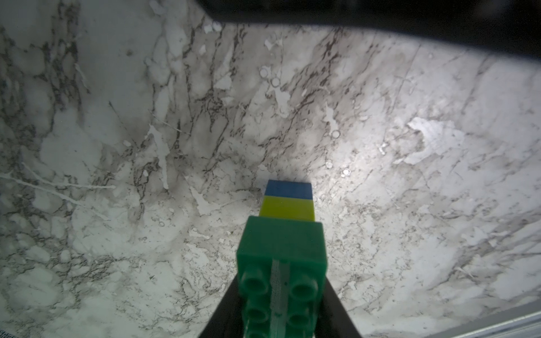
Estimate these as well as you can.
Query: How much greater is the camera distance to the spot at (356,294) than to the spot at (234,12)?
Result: Roughly 0.085 m farther from the camera.
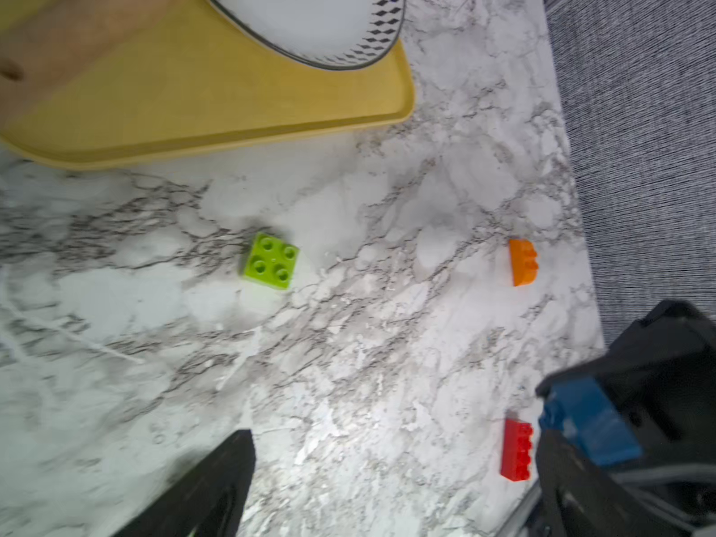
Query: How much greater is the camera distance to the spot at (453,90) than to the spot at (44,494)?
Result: Roughly 0.182 m farther from the camera.
